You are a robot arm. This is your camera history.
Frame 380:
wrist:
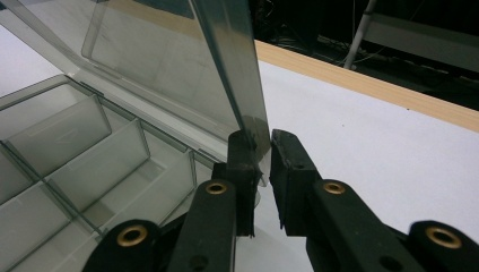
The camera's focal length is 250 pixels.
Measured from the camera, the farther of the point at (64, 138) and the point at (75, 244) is the point at (64, 138).
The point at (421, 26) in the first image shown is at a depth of 121.1 centimetres.
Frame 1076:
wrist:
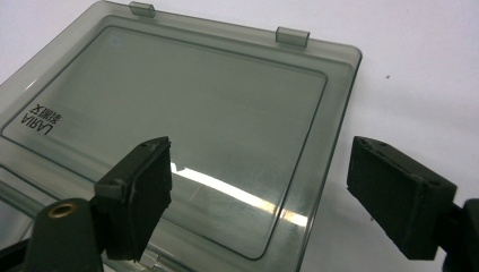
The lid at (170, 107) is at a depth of 15.8 centimetres.
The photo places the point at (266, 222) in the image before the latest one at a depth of 16.3 centimetres.
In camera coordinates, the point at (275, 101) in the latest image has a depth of 14.6 centimetres.
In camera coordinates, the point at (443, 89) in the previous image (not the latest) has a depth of 149.6 centimetres.
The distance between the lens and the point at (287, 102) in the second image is 14.4 centimetres.
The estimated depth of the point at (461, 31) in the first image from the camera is 125.1 centimetres.
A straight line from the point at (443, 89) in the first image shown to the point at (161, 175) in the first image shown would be 190.9 centimetres long.
